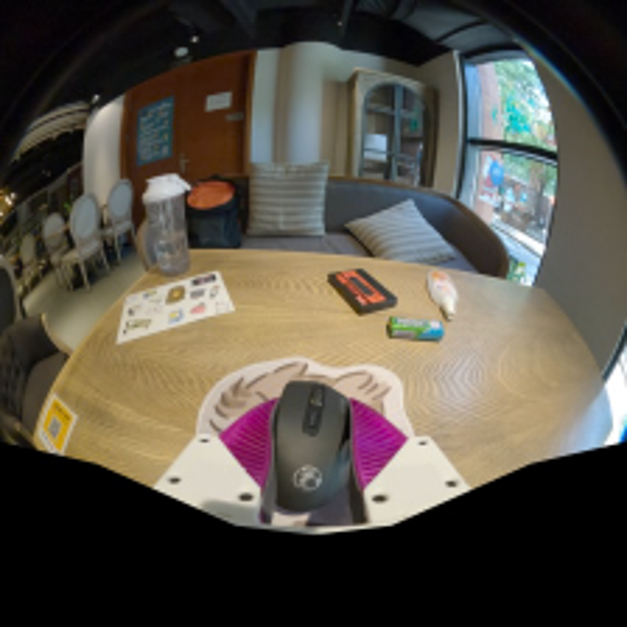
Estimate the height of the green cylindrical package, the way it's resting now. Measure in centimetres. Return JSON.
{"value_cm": 2.2}
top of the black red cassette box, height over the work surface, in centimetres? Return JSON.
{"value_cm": 1.6}
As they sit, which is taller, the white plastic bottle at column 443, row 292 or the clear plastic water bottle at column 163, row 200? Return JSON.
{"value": "clear plastic water bottle"}
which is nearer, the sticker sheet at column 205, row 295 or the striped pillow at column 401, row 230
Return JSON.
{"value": "sticker sheet"}
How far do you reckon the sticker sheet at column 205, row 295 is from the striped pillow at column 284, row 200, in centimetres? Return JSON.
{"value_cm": 98.4}
